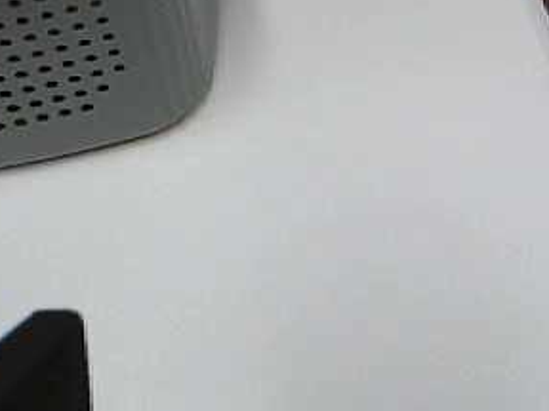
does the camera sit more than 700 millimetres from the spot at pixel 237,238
No.
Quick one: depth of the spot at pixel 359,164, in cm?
46 centimetres.
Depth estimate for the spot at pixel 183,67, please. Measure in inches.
18 inches.
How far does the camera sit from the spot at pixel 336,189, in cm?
45 centimetres.
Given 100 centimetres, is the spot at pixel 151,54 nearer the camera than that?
Yes.
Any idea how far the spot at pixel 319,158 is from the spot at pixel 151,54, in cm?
10 centimetres.
